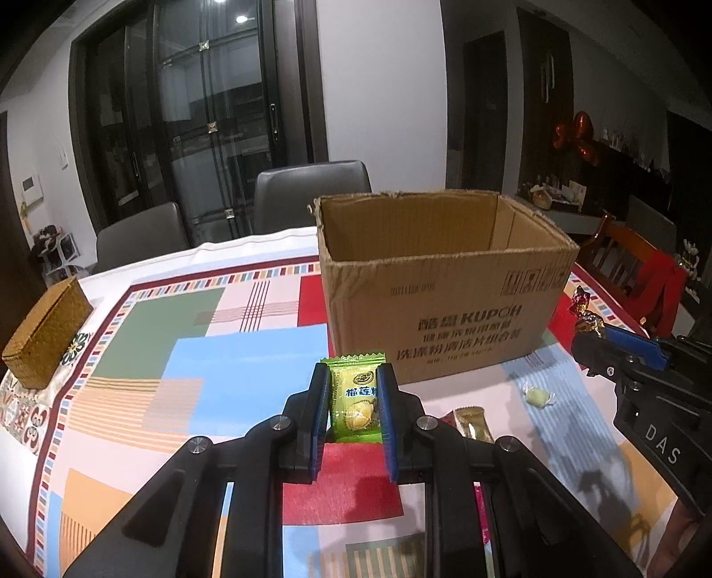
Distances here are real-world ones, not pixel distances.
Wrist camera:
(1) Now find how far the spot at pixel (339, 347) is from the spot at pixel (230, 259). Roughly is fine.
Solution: 408 mm
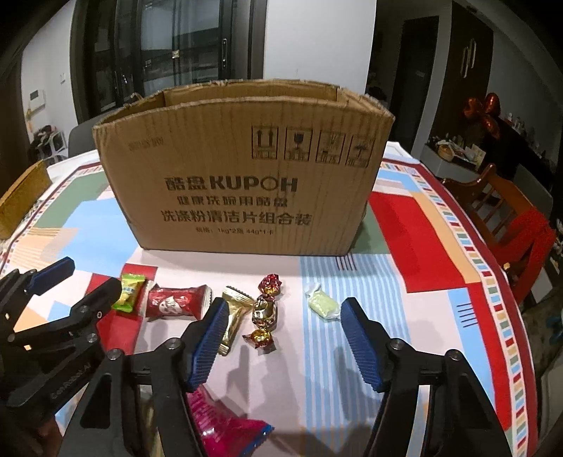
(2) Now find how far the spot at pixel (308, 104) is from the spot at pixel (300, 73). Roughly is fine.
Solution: 1175 mm
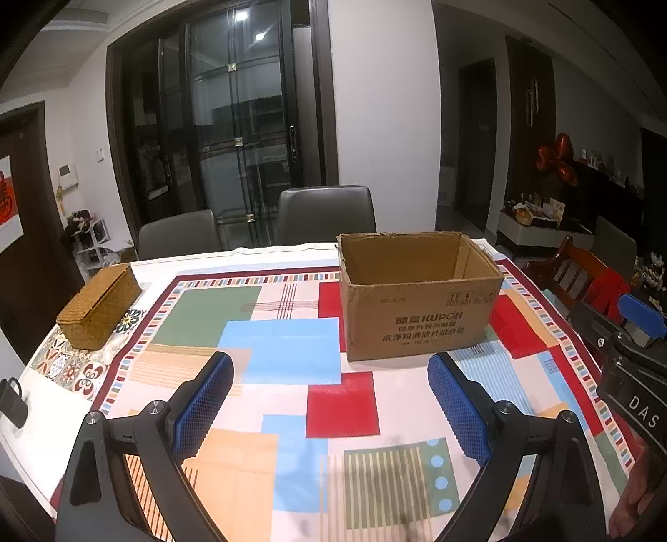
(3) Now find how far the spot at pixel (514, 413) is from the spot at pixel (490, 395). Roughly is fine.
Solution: 326 mm
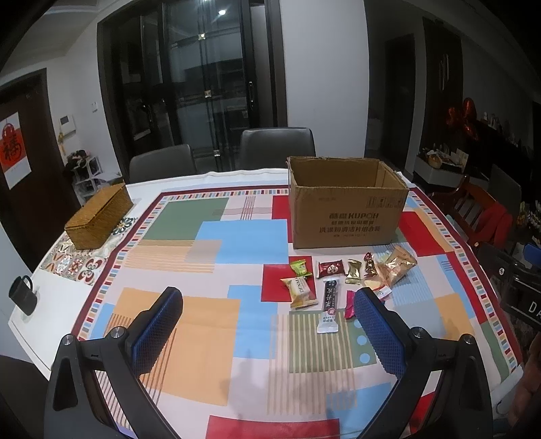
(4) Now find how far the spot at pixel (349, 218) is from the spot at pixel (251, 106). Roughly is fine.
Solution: 1319 mm
